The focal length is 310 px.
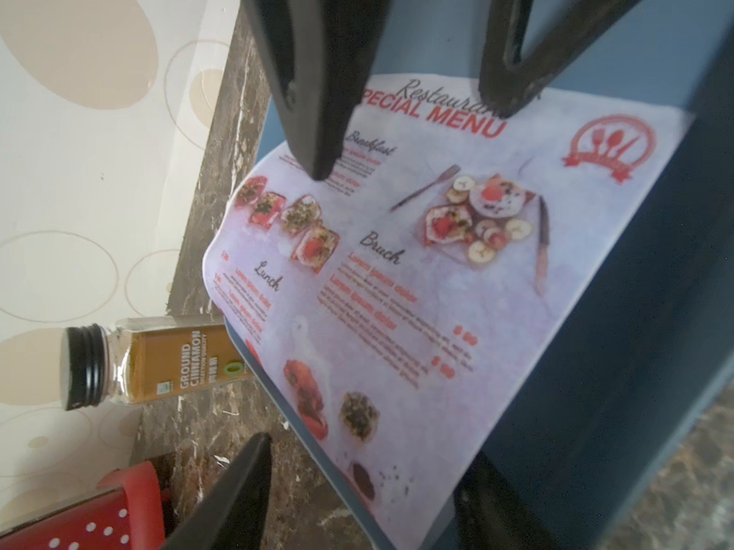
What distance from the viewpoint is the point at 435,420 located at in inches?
3.04

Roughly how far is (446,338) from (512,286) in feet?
0.07

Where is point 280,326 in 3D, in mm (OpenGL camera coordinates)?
(-31, -17, -112)

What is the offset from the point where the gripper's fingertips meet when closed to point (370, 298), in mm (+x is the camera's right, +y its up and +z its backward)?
(3, 43, -2)

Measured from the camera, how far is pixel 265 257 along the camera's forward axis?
0.12 metres

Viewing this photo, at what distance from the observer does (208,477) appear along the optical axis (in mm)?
277

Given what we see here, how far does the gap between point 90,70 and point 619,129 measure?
1.273ft

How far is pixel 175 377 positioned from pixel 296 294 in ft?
0.43

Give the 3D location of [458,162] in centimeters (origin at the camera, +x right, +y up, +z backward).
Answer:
(3.3, 3.8, -11.2)

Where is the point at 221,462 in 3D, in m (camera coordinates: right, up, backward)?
(-0.125, -0.151, -0.262)

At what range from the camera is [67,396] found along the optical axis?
0.15 metres

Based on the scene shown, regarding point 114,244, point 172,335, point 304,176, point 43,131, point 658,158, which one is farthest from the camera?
point 114,244

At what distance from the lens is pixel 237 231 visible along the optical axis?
0.455 feet

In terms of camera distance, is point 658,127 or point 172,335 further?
point 172,335

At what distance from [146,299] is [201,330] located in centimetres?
26.0

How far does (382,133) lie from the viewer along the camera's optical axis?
0.445ft

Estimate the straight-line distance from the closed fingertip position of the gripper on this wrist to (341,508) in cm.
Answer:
10.6

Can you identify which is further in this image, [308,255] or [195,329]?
[195,329]

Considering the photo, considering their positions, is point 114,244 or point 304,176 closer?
point 304,176

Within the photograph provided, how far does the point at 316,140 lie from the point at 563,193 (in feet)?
0.24

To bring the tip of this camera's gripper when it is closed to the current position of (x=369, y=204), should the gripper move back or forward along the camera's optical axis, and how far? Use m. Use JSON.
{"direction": "forward", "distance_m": 0.020}

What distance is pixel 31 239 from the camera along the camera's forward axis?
0.29 metres

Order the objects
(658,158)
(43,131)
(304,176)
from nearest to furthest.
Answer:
(658,158) < (304,176) < (43,131)

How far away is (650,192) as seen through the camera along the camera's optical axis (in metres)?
0.09

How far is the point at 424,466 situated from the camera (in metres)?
0.08

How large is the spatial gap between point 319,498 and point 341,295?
0.15 metres

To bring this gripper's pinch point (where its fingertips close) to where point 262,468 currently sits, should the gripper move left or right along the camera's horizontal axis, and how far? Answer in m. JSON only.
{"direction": "left", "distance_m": 0.026}
